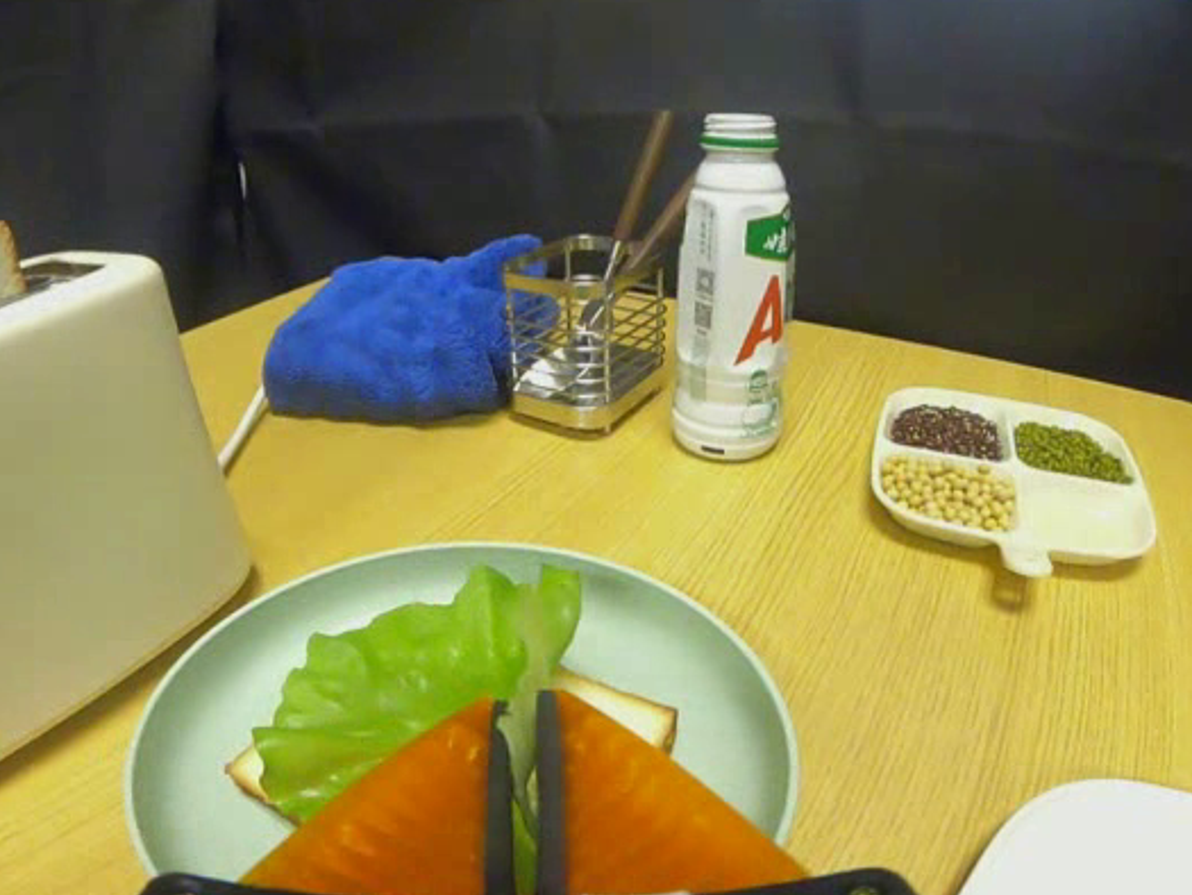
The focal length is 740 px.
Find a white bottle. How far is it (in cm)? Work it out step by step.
Position in the image: (734, 294)
Edges: (678, 284), (789, 289)
Size in the image = √((789 − 678)² + (289 − 284)²) = 111 px
True size ≈ 5.8 cm
Depth = focal length × true size / size in the image = 740 × 5.8 / 111 = 38.7 cm
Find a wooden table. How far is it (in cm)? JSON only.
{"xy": [870, 634], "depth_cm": 26.8}
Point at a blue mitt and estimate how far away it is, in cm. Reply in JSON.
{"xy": [398, 339], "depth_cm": 45.3}
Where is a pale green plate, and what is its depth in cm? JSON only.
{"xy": [745, 680], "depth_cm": 21.9}
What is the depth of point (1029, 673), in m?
0.229
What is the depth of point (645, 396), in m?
0.468
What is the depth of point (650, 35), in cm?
57.3
